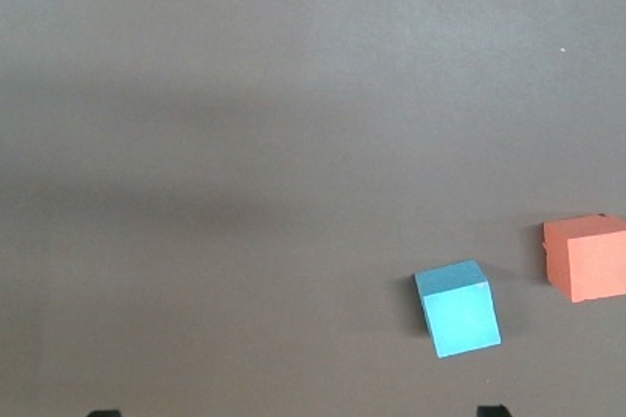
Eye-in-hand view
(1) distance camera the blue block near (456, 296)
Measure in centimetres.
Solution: About 52.0 cm from the camera.
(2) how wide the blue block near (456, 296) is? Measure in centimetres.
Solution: I'd estimate 5.9 cm.
